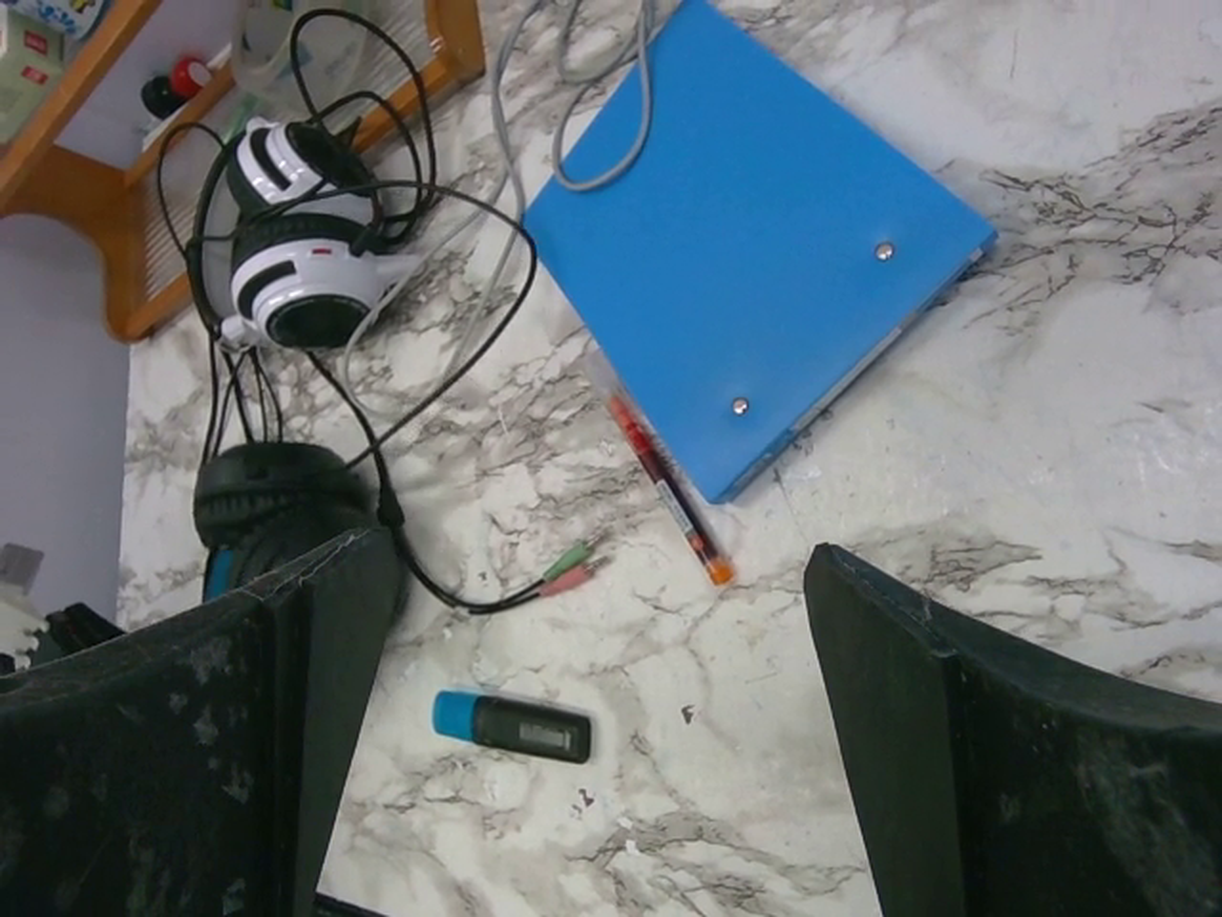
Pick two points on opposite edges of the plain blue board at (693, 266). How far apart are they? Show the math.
Actual span: about 15.9 cm
Opposite edges: (605, 355), (847, 113)
Span in the image = sqrt((847 - 605)^2 + (355 - 113)^2) = 342 px
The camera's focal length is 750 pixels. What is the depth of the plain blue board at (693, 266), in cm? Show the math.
Depth = focal length * actual span / span in the image = 750 * 15.9 / 342 = 34.9 cm
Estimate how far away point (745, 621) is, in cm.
34.8
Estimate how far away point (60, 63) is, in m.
0.505
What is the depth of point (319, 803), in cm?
12.6
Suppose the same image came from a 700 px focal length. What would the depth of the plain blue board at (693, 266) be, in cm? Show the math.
Depth = focal length * actual span / span in the image = 700 * 15.9 / 342 = 32.5 cm
